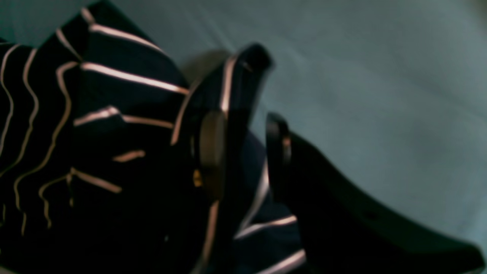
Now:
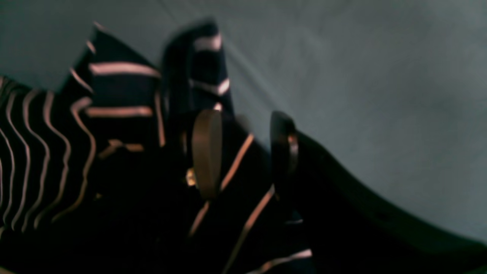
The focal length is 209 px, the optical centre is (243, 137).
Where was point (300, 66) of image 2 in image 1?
[290, 69]
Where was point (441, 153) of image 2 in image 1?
[378, 155]
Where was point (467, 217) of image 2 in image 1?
[385, 202]
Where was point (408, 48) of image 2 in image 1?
[372, 74]
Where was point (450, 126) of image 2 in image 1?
[387, 137]
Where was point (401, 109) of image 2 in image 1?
[358, 119]
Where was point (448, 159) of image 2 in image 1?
[381, 160]
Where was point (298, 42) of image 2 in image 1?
[292, 49]
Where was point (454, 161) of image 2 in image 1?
[384, 162]
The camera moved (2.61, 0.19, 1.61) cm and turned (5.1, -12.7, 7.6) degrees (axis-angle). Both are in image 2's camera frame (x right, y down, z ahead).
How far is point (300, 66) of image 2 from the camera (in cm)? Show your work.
Match in image 1: (290, 69)
Lens distortion: small
Without the rotation = (290, 69) rotated by (-5.1, 12.7, -7.6) degrees = (331, 76)
Parallax in x = 331 − 300 = 31 px
Pixels from centre = 331 − 243 = 88 px
Depth = (focal length × move right − pixels from centre × move ahead) / parallax = (209 × 2.61 − 88 × 1.61) / 31 = (545.49 − 141.68) / 31 = 403.81 / 31 = 13.0 cm
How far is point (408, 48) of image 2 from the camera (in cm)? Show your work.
Match in image 1: (372, 74)
Lens distortion: small
Without the rotation = (372, 74) rotated by (-5.1, 12.7, -7.6) degrees = (431, 62)
Parallax in x = 431 − 408 = 23 px
Pixels from centre = 431 − 243 = 188 px
Depth = (focal length × move right − pixels from centre × move ahead) / parallax = (209 × 2.61 − 188 × 1.61) / 23 = (545.49 − 302.68) / 23 = 242.81 / 23 = 10.6 cm
